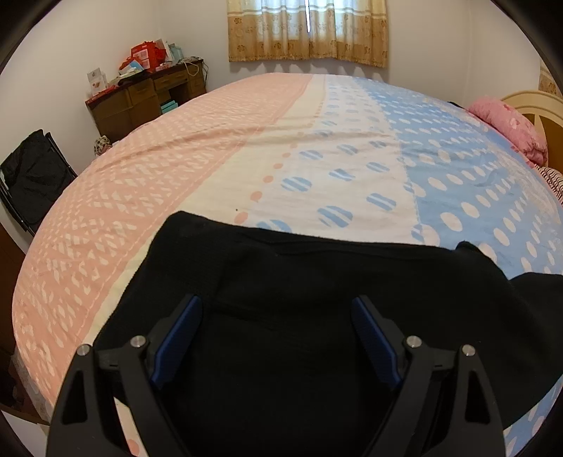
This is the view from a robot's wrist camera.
Work out which of point 251,63 and point 242,367 is closer to the camera. Reply in plain English.
That would be point 242,367.
Need depth of point 254,335 from the camera. Roughly is fine. Reply in plain English.
About 10 cm from the camera.
Calculate the distance from point 242,367 to point 367,202. Roughly is fine. Reply in plain English.
About 18 cm, straight-line.
I'd like to know how much farther point 367,202 is than point 260,317 from where the camera is. Roughly is fine. Reply in plain English.
Point 367,202 sits 9 cm further back.
distance point 254,335 and point 260,317
Roughly is fine. Reply in plain English.
About 1 cm, straight-line.
Depth reading at point 253,332? Roughly is fine. Reply in plain English.
Approximately 10 cm.
Report the point-to-point distance between point 274,328 and point 251,63. Roughly is fine. Reply in plain English.
Around 248 cm, point to point.
distance from camera to point 274,328? Roughly is fine. Reply in plain English.
Roughly 10 cm.
